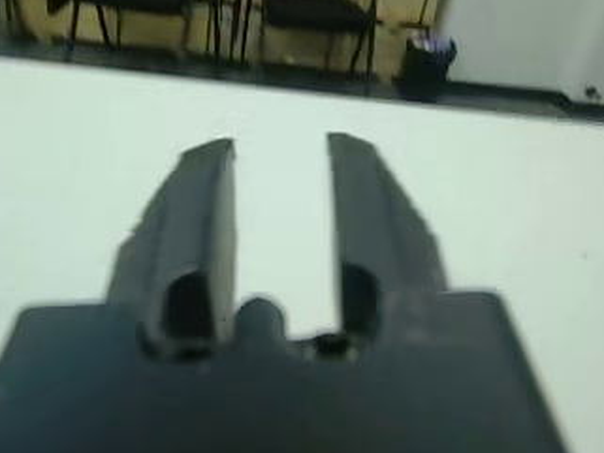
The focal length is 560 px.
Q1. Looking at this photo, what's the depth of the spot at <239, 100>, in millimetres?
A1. 537mm

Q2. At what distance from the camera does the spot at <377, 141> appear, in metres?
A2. 0.503m

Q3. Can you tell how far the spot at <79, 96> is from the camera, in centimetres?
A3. 48.9cm

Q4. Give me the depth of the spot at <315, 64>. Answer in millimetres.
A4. 2644mm

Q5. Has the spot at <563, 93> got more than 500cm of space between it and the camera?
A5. no

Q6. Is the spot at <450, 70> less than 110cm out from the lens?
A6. no

